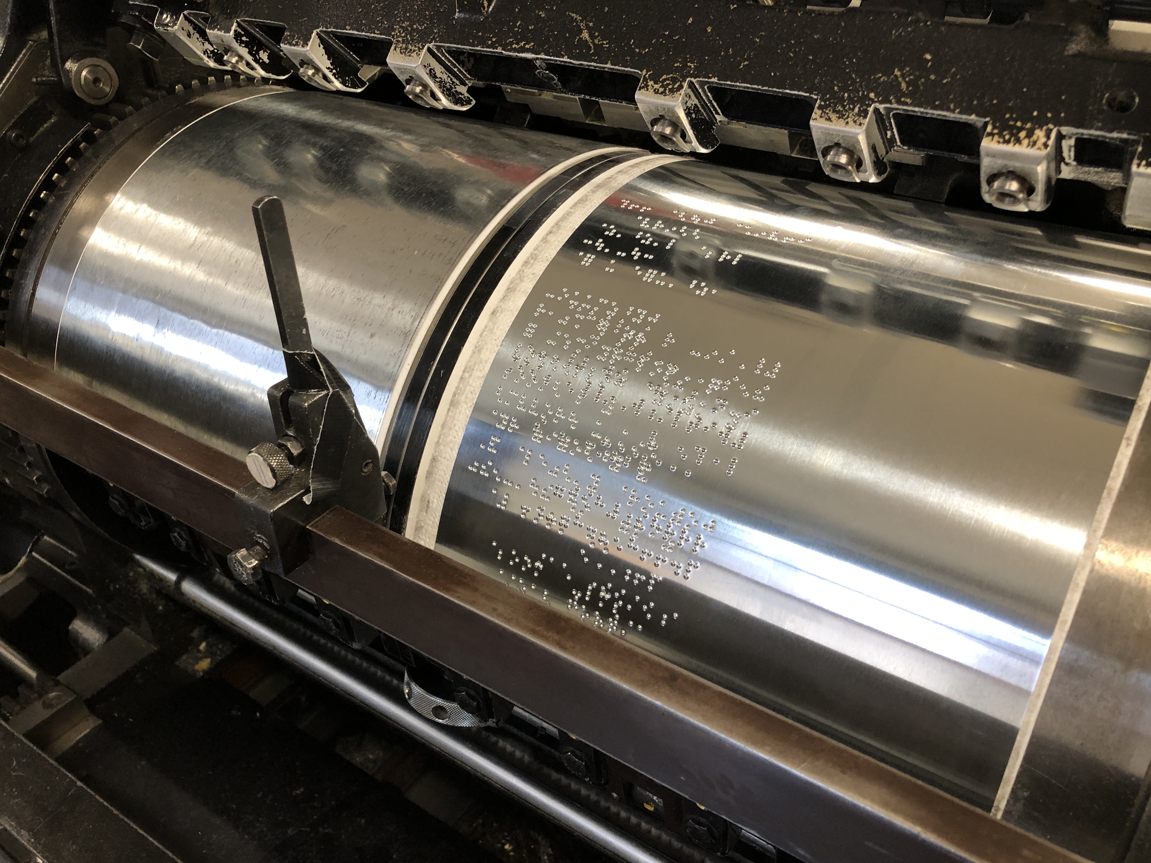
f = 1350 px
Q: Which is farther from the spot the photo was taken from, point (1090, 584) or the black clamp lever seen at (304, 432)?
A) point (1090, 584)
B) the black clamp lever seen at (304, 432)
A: B
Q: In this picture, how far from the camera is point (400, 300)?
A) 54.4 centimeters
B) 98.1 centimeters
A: A
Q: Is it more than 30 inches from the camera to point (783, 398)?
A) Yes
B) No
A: B
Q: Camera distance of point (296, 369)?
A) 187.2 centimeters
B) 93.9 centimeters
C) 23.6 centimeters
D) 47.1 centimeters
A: D
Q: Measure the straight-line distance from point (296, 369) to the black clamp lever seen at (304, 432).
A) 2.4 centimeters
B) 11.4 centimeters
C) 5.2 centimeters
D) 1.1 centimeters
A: A
